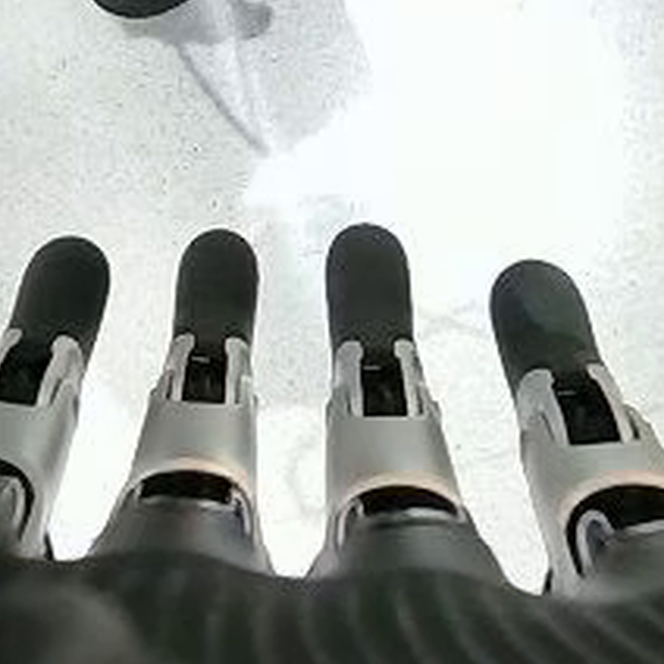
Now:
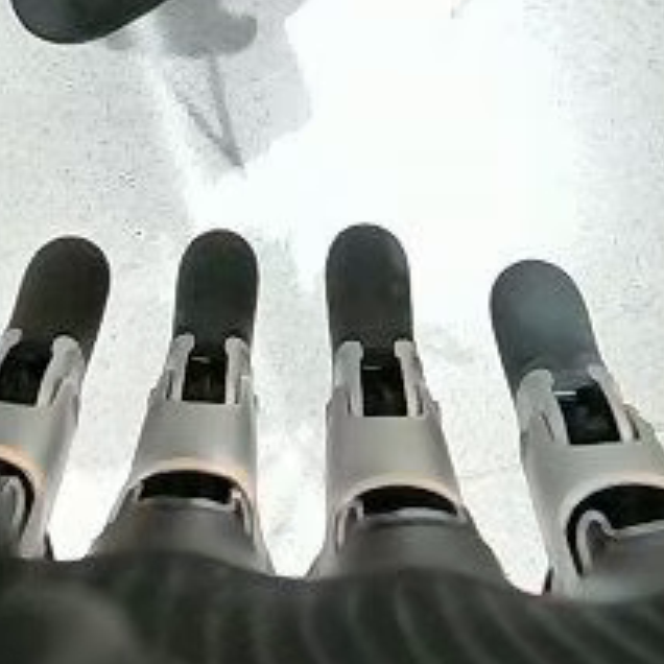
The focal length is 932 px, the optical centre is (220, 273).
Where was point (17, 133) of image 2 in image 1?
[91, 109]
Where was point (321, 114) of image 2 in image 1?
[394, 76]
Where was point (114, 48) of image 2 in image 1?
[183, 20]
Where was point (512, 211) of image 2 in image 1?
[593, 166]
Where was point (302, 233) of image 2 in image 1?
[378, 197]
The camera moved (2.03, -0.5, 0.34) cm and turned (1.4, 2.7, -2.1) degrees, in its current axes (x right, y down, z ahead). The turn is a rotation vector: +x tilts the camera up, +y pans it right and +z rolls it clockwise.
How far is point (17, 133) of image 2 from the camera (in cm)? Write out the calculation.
Same point in image 1: (91, 109)
Lens distortion: small
Without the rotation = (91, 109) rotated by (-1.4, -2.7, 2.1) degrees = (52, 126)
Shift in x = 52 - 17 = 35 px
Pixels from centre = 52 - 220 = -168 px
Depth = (focal length × move right - pixels from centre × move ahead) / shift = (932 × 2.03 - (-168) × 0.34) / 35 = (1891.96 - (-57.12)) / 35 = 1949.08 / 35 = 55.7 cm
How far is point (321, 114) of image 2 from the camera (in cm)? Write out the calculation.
Same point in image 1: (394, 76)
Lens distortion: small
Without the rotation = (394, 76) rotated by (-1.4, -2.7, 2.1) degrees = (355, 107)
Shift in x = 355 - 321 = 34 px
Pixels from centre = 355 - 220 = 135 px
Depth = (focal length × move right - pixels from centre × move ahead) / shift = (932 × 2.03 - 135 × 0.34) / 34 = (1891.96 - 45.9) / 34 = 1846.06 / 34 = 54.3 cm
